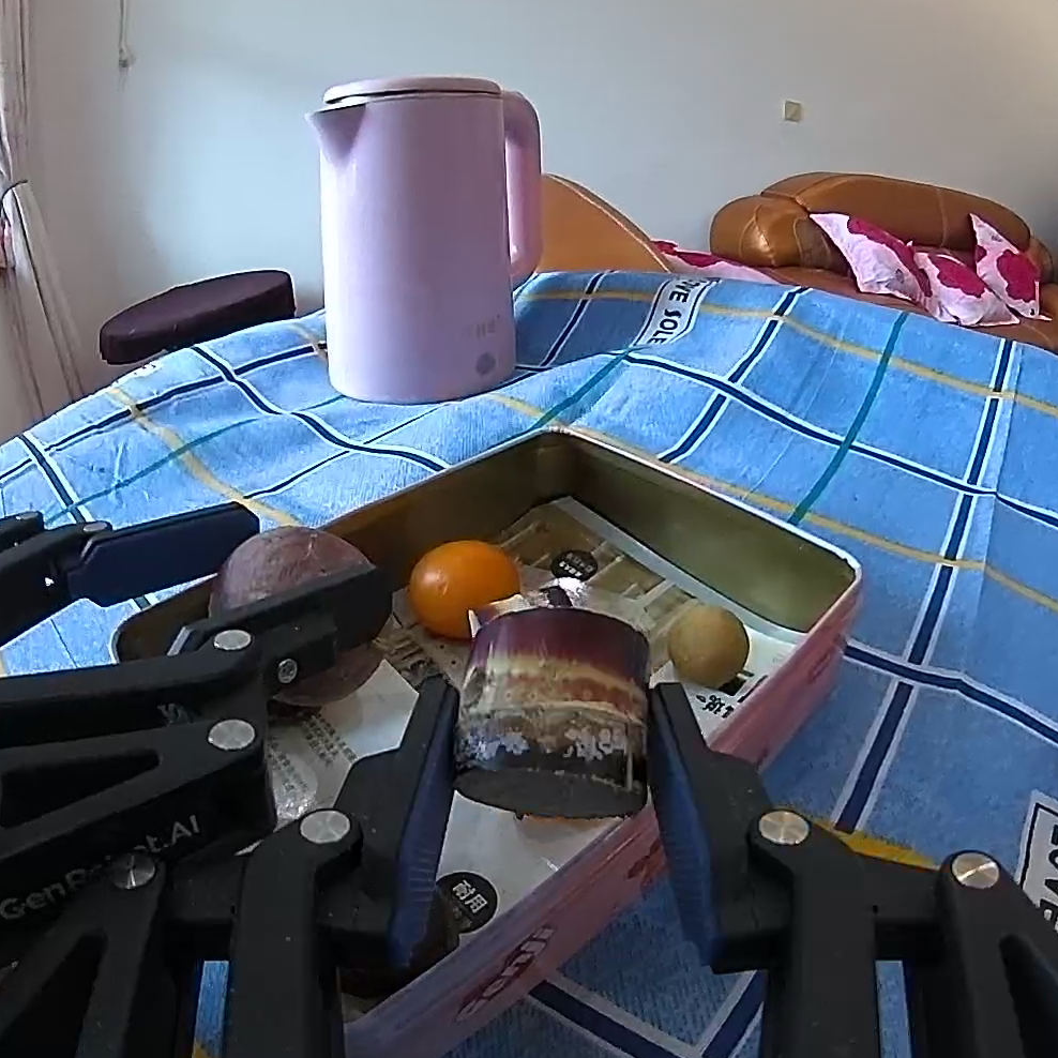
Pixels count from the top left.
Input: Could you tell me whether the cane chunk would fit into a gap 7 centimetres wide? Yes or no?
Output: yes
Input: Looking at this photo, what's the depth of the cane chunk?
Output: Around 9.7 centimetres.
